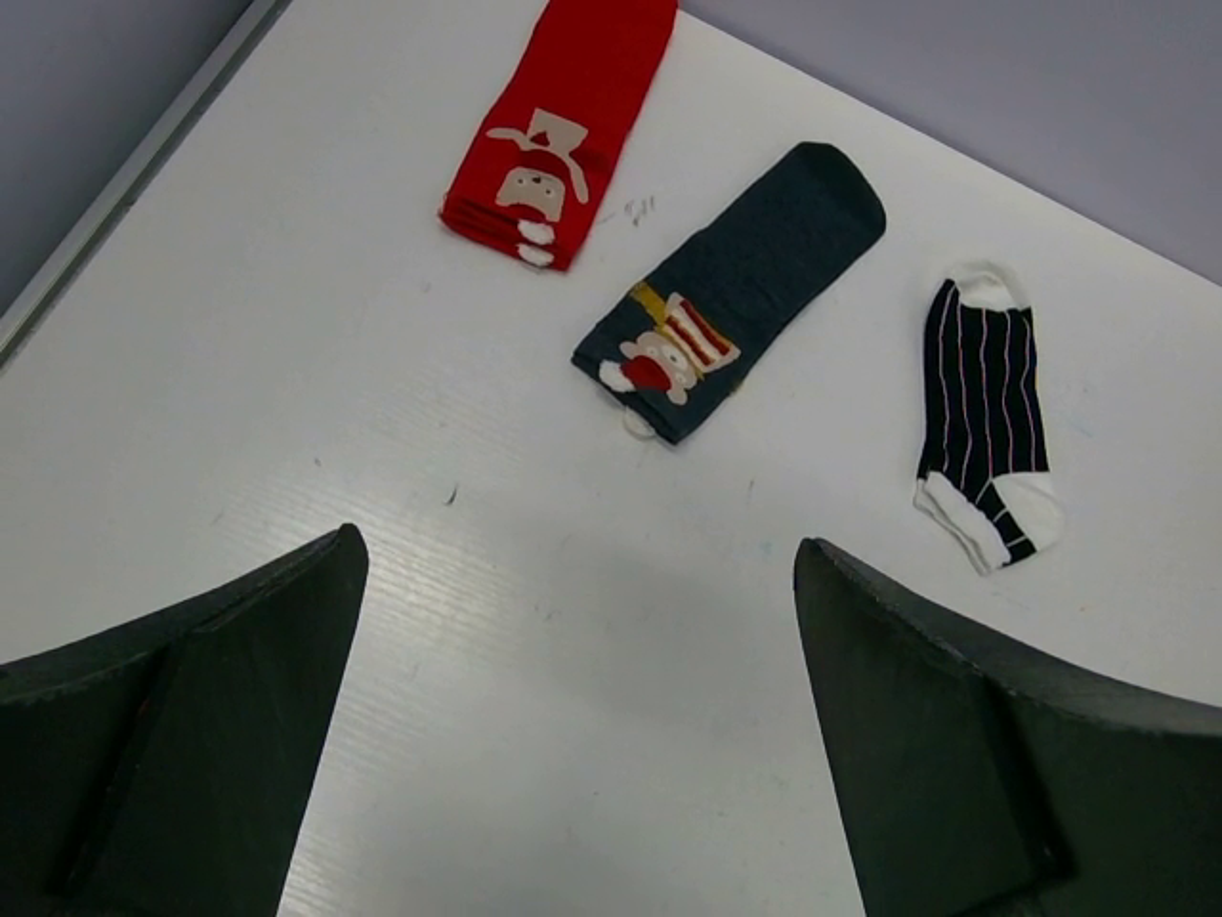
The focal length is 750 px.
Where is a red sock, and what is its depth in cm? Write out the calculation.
Location: (531, 180)
Opposite edges: (505, 91), (623, 141)
Size in pixels = sqrt((623 - 505)^2 + (141 - 91)^2) = 128 px
True size: about 7.9 cm
Depth = focal length * true size / size in pixels = 750 * 7.9 / 128 = 46.3 cm
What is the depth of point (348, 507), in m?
0.377
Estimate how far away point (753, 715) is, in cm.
39.0
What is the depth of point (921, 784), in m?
0.090
